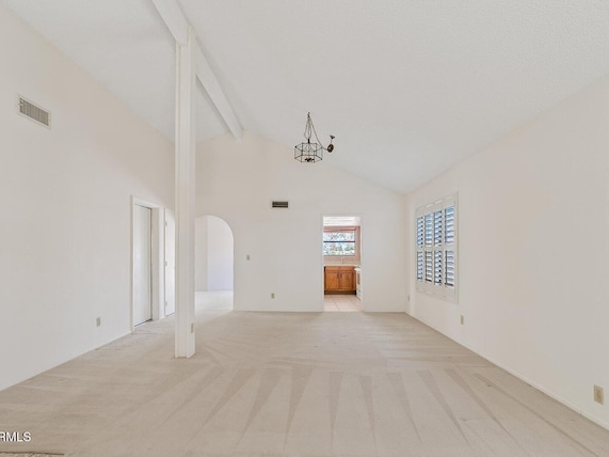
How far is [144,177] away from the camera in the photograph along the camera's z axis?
535 cm

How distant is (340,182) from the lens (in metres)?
6.88

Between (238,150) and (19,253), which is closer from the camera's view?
(19,253)

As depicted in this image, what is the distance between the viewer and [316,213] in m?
6.86

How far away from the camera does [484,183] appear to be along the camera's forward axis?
12.6 feet

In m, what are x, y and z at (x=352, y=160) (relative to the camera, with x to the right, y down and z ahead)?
(0.85, -1.21, 6.02)

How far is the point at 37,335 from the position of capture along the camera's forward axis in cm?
320

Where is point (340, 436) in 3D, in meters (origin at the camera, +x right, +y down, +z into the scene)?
(0.23, 1.34, 2.17)

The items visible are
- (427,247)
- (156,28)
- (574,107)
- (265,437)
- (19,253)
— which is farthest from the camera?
(427,247)

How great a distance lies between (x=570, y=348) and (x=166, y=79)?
5243mm

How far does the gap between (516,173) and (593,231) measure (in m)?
1.03

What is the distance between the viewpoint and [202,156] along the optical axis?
702 centimetres

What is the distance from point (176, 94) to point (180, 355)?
9.82ft

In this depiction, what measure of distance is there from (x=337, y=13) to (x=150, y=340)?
14.4 feet

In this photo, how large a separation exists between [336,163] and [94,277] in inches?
179

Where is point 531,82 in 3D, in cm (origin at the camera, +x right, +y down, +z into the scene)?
(169, -109, 254)

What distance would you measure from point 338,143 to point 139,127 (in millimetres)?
3182

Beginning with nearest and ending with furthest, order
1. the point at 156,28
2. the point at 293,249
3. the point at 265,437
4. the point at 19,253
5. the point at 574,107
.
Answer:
the point at 265,437 < the point at 574,107 < the point at 19,253 < the point at 156,28 < the point at 293,249

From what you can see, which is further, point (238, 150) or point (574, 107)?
point (238, 150)

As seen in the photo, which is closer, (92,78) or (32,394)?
(32,394)

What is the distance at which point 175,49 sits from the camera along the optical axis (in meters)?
3.93

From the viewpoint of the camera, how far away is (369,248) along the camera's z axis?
6780mm

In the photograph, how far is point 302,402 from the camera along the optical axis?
8.71 ft
